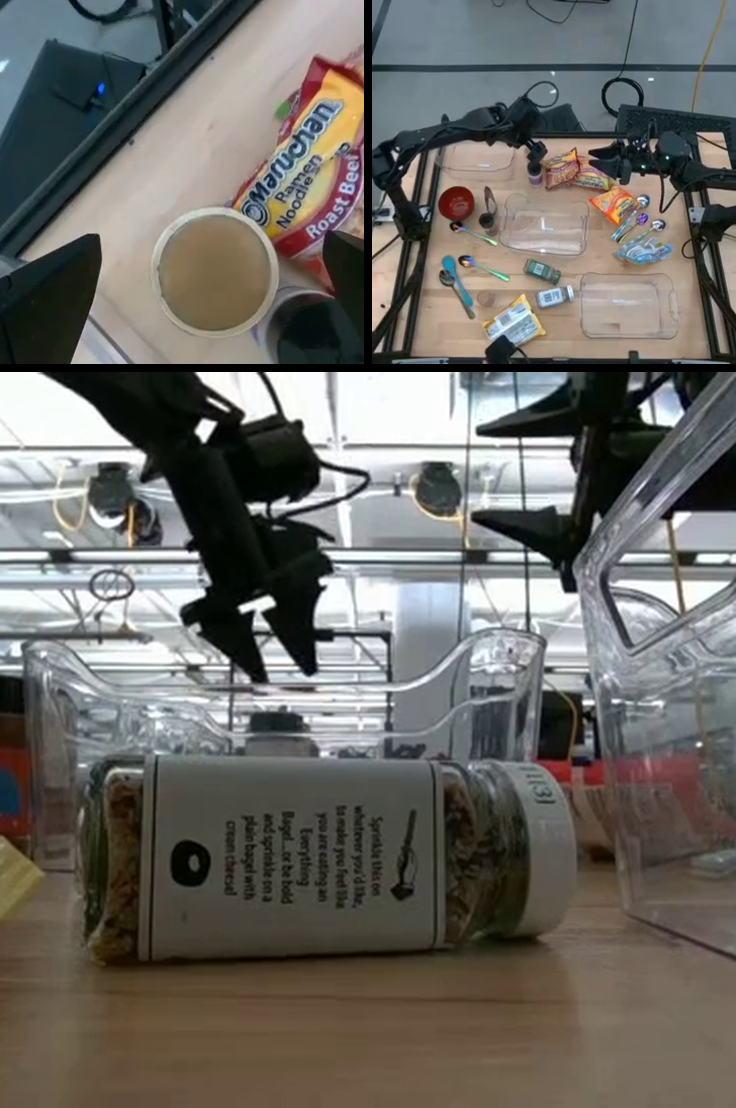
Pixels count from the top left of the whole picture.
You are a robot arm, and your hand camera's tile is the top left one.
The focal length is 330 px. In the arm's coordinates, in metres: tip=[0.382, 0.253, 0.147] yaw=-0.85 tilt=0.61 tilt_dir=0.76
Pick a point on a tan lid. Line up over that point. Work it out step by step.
Tan lid: at (218, 272)
Spot straight below the gripper: (205, 251)
Error right in the picture ≈ 0.005 m
Error up in the picture ≈ -0.010 m
Picture right, in the arm's axes = (cos(yaw), sin(yaw)) = (cos(-0.85), sin(-0.85)) = (0.660, -0.751)
Picture up, in the arm's axes = (-sin(yaw), cos(yaw)) = (0.751, 0.660)
Move = error right × picture right + error up × picture up = 0.005 × (0.660, -0.751) + (-0.010) × (0.751, 0.660) = (-0.004, -0.010) m
New position = tip + move = (0.382, 0.253) + (-0.004, -0.010) = (0.378, 0.243) m
Length of the move = √((-0.004)² + (-0.010)²) = 0.011 m
Lined up before the move (within 0.02 m)? 0.011 < 0.02, so yes
